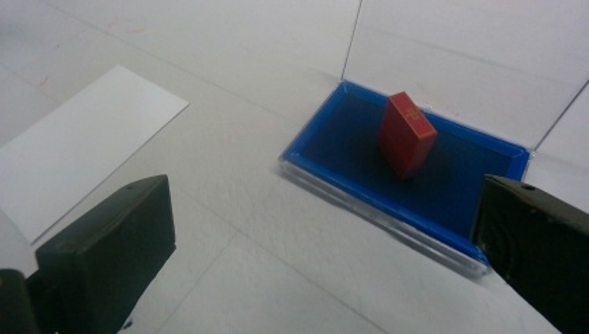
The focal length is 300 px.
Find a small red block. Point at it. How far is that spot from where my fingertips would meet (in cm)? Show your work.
Where the fingertips would meet: pixel (317, 184), depth ~ 11.2 cm
Small red block: pixel (407, 135), depth ~ 16.1 cm
Ahead = object depth - fingertip depth = 16.1 - 11.2 = 4.9 cm
Right of the fingertips ~ 5.2 cm
Down from the fingertips ~ -2.3 cm
Straight-line distance = sqrt(ahead**2 + right**2 + down**2) = sqrt(4.9**2 + 5.2**2 + (-2.3)**2) = 7.5 cm
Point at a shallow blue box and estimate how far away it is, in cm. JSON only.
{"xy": [422, 208], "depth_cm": 17.4}
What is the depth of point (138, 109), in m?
0.260
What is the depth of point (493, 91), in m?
0.237
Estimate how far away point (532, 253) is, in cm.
7.1
